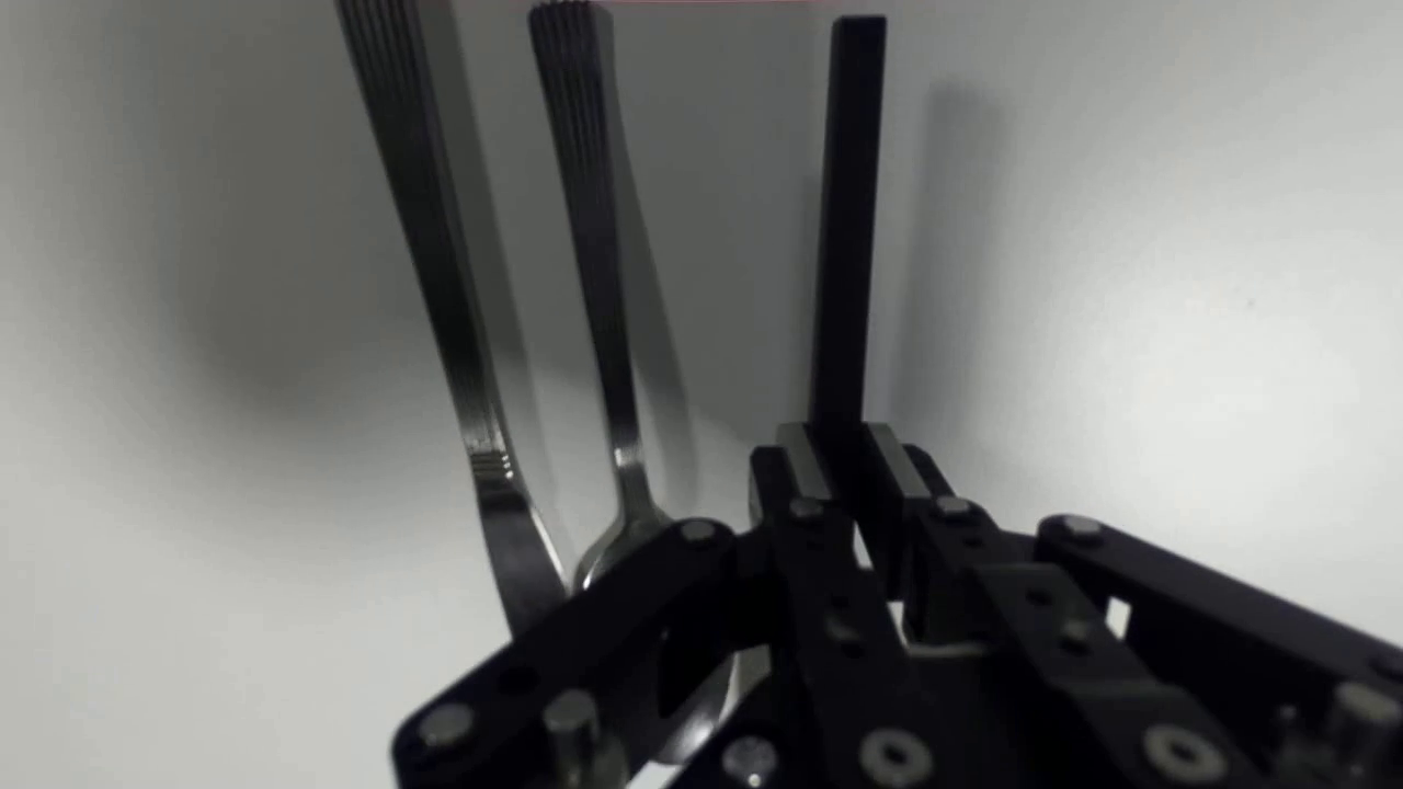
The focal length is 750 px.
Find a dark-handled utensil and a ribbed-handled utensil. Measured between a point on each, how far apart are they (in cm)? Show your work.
Dark-handled utensil: at (848, 219), depth ≈ 15.5 cm
Ribbed-handled utensil: at (426, 251), depth ≈ 17.1 cm
Gap in the image plane ≈ 9.3 cm
Depth gap = 17.1 - 15.5 = 1.6 cm
Distance = √(gap in the image plane² + depth gap²) = √(9.3² + 1.6²) = 9.4 cm
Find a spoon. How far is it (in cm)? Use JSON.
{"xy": [597, 251], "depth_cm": 17.1}
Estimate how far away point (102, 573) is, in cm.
21.3
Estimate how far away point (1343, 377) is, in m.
0.170
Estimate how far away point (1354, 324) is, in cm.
16.6
